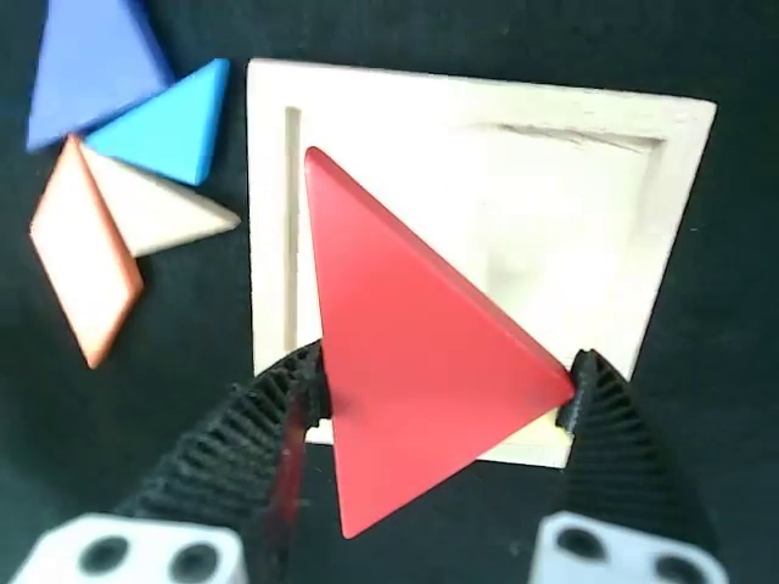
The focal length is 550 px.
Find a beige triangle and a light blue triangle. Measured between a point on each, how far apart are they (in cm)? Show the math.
Beige triangle: pixel (158, 215), depth ≈ 17.1 cm
Light blue triangle: pixel (166, 136), depth ≈ 16.2 cm
Offset across the image ≈ 2.3 cm
Depth offset = 17.1 − 16.2 = 0.9 cm
Straight-line distance = √(offset across the image² + depth offset²) = √(2.3² + 0.9²) = 2.5 cm
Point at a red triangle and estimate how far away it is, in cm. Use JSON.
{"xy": [393, 365], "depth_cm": 11.4}
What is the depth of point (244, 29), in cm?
15.1
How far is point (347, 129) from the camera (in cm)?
15.9
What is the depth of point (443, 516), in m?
0.221
